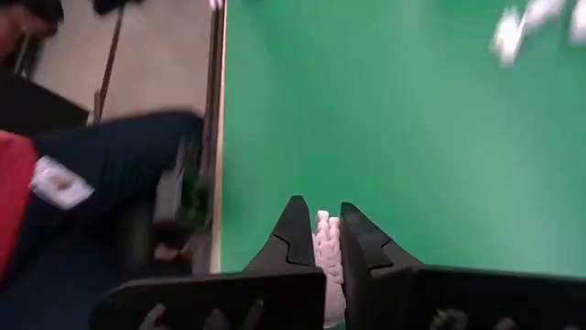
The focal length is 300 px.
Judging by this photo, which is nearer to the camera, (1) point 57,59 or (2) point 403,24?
(2) point 403,24

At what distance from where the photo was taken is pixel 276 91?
336 millimetres

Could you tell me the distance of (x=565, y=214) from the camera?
18.8 centimetres

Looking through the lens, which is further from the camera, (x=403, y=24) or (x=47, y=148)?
(x=47, y=148)

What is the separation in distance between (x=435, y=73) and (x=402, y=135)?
68 mm

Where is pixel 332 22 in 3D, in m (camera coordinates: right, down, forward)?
(0.044, -0.167, 0.344)

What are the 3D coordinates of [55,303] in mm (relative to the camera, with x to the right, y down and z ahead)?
(-390, 224, 479)

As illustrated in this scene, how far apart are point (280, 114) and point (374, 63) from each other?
0.11 metres

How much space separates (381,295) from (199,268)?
259 mm

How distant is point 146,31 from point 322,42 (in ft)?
7.24

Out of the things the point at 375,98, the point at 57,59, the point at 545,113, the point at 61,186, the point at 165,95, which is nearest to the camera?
the point at 545,113

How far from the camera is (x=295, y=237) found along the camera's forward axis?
0.247 ft

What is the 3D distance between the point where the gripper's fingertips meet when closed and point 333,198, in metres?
0.15

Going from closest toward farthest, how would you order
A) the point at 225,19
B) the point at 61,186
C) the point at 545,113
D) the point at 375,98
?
1. the point at 545,113
2. the point at 375,98
3. the point at 225,19
4. the point at 61,186

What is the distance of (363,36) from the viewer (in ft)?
1.04

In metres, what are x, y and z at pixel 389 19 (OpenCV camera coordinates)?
(0.101, -0.156, 0.313)

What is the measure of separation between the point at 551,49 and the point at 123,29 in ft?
8.79

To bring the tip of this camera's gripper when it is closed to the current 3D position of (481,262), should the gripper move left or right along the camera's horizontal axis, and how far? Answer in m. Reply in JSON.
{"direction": "right", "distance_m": 0.114}

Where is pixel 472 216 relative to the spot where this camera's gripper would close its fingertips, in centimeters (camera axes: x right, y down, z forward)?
(11.6, 1.7, 10.0)

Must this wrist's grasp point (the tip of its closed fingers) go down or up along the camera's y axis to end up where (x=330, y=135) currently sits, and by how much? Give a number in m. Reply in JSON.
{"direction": "up", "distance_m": 0.048}

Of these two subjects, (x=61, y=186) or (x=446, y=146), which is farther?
(x=61, y=186)

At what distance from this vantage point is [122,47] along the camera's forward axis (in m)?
2.13

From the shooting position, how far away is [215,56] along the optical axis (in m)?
0.41

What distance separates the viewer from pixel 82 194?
588 millimetres

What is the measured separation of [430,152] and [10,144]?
70.8 cm

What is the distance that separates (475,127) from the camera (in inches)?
9.23

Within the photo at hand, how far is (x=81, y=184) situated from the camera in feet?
1.96
